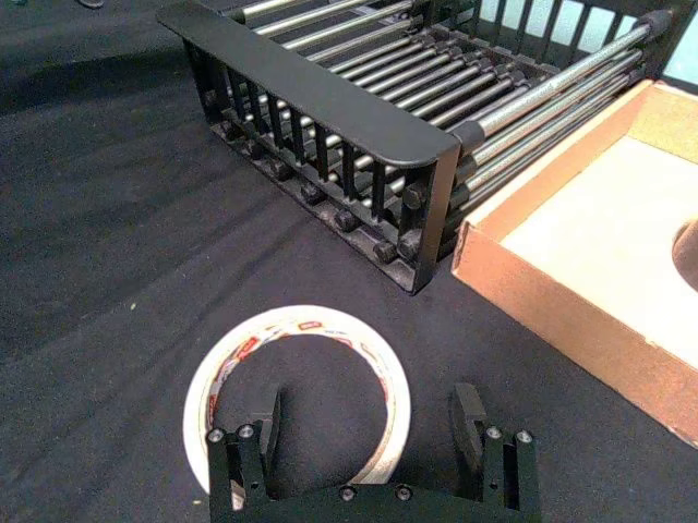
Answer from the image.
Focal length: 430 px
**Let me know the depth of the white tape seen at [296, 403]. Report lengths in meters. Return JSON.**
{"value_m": 0.186}

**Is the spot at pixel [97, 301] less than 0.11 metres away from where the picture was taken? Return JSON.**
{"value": false}

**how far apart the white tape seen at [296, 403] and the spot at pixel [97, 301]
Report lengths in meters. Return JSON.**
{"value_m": 0.123}

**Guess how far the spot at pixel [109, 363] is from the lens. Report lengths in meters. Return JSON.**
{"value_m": 0.200}

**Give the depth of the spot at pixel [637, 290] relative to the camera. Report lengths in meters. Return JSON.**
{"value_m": 0.219}

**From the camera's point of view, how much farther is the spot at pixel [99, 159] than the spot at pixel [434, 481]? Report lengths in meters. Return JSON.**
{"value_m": 0.143}

